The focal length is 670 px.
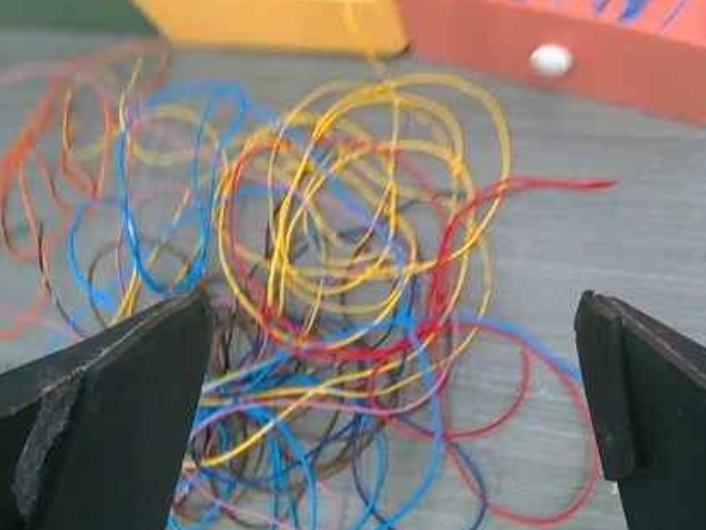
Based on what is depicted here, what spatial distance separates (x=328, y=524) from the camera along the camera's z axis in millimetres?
332

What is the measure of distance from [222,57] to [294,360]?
22.1 centimetres

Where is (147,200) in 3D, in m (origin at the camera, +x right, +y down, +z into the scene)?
(-0.128, -0.041, 0.427)

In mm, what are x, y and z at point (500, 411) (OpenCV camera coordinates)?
(73, 72, 329)

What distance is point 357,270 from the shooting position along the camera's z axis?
37.2 centimetres

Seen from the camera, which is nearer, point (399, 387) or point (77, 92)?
point (399, 387)

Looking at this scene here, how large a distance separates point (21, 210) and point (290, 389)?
243 mm

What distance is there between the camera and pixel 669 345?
10.7cm

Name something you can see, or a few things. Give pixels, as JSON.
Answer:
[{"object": "cables", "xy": [321, 288]}]

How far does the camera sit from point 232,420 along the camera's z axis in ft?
1.167

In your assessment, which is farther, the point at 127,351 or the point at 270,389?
the point at 270,389

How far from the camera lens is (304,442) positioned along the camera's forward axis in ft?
1.138

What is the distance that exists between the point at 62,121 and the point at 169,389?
39.5 cm

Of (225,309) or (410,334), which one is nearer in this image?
(410,334)

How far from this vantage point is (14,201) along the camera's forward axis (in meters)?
0.453

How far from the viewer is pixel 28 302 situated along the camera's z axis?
422 millimetres

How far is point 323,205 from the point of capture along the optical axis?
15.47 inches

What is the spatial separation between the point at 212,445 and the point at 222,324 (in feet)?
0.214
